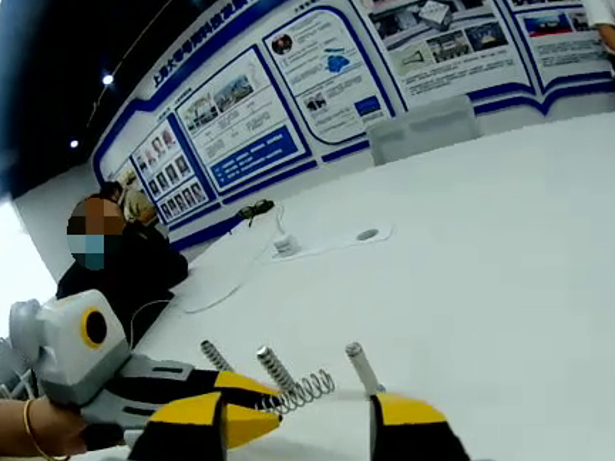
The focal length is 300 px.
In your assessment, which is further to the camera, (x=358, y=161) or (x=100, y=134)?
(x=100, y=134)

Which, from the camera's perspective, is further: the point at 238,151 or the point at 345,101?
the point at 238,151

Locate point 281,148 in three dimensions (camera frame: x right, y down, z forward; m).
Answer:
(-0.224, -0.711, 2.521)

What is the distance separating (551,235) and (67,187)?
17.849ft

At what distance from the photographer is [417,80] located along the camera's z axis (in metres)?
1.795

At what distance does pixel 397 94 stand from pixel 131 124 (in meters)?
3.098

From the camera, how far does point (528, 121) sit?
1.557 m

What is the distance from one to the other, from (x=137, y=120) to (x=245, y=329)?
11.941 feet

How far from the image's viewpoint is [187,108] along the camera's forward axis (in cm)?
269.8

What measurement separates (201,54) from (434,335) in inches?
116.13

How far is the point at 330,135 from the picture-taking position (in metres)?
2.284

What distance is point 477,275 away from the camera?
11.30 inches

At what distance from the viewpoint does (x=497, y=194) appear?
438 millimetres

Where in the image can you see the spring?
(302, 393)

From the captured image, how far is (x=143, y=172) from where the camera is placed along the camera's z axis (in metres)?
3.446

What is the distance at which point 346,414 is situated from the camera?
0.205m

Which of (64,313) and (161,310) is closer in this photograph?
(64,313)

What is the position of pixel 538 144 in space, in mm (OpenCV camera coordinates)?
(579, -231, 565)
